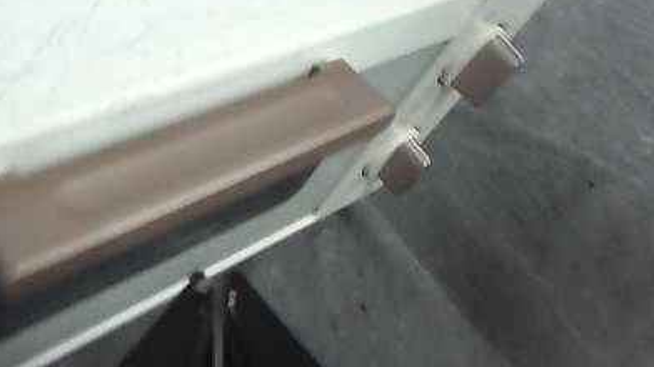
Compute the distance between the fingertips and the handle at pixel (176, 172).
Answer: ~65 millimeters
